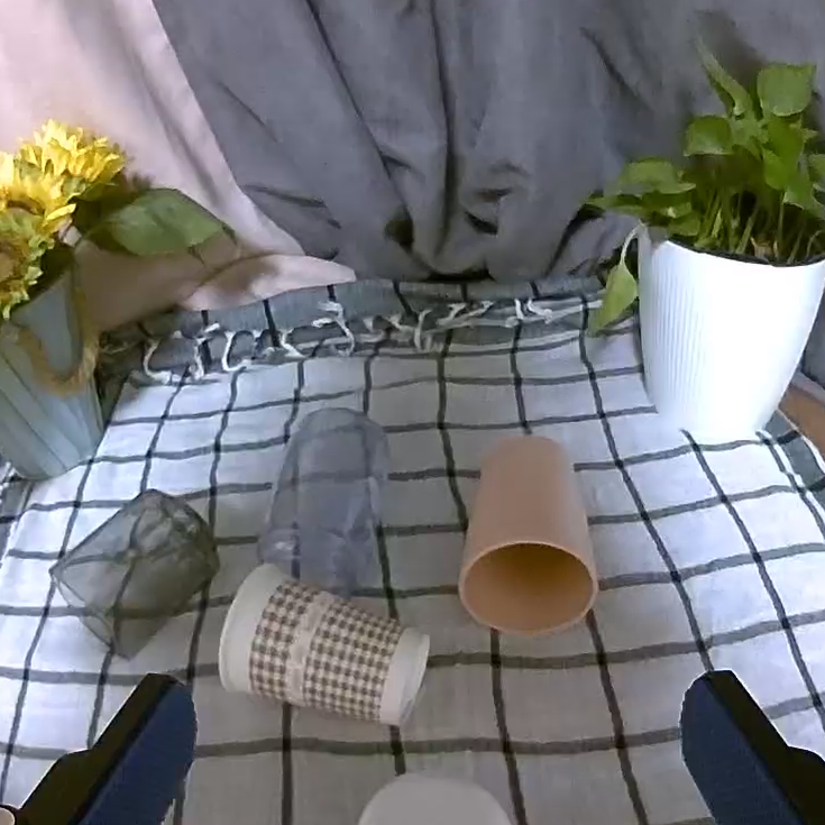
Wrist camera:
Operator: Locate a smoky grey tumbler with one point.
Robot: (136, 565)
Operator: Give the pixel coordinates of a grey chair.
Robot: Not found
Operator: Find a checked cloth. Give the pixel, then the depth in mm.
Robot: (607, 733), 337 millimeters
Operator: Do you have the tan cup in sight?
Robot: Yes
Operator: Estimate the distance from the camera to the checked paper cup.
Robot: ~327 millimeters
